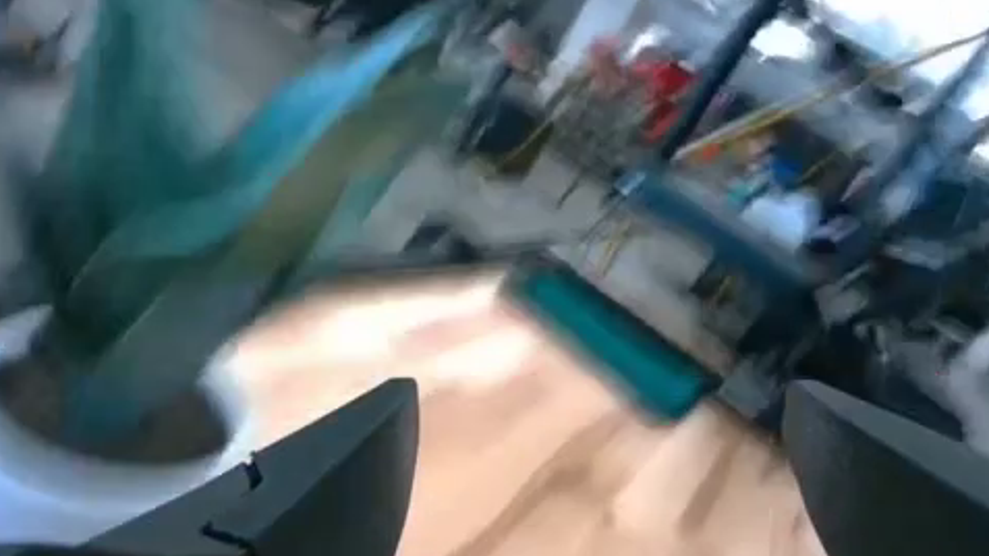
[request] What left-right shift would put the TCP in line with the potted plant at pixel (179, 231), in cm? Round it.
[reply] 12 to the left
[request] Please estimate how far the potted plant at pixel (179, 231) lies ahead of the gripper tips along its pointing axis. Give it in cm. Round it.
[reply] 9
